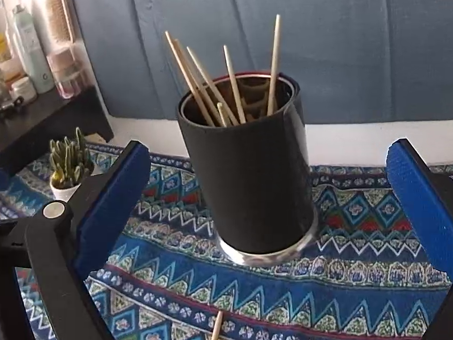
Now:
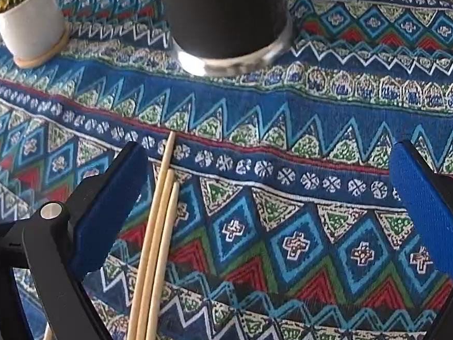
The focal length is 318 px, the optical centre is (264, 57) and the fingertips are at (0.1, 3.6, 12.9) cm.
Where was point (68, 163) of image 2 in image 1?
[130, 325]
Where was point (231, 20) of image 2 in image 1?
[266, 225]
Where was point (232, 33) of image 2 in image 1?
[267, 235]
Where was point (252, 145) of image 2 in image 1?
[284, 323]
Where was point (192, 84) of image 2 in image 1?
[234, 272]
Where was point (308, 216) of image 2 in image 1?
out of view
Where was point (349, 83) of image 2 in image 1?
[363, 271]
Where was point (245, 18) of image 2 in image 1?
[277, 224]
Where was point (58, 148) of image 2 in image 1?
[120, 312]
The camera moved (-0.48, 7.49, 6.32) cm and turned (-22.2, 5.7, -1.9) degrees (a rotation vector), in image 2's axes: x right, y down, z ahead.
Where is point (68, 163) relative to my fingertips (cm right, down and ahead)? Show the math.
In image 1: (130, 325)
Lens distortion: too large to triangulate
Depth by eye ≈ 19.7 cm
Right of the camera ≈ -14.9 cm
Down from the camera ≈ 8.0 cm
Offset = (right, down, depth) - fingertips = (-14.9, 8.0, 19.7) - (0.1, 3.6, 12.9) = (-15.0, 4.4, 6.8) cm
Would the fingertips close on that exact spot? no
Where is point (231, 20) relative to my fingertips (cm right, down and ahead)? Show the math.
In image 1: (266, 225)
Lens distortion: too large to triangulate
Depth by eye ≈ 23.1 cm
Right of the camera = (x - centre x) × depth / focal length = (231 - 264) × 23.1 / 318 = -2.4 cm
Down from the camera = (y - centre y) × depth / focal length = (20 - 57) × 23.1 / 318 = -2.7 cm
Offset = (right, down, depth) - fingertips = (-2.4, -2.7, 23.1) - (0.1, 3.6, 12.9) = (-2.5, -6.3, 10.2) cm
Would the fingertips close on that exact spot? no
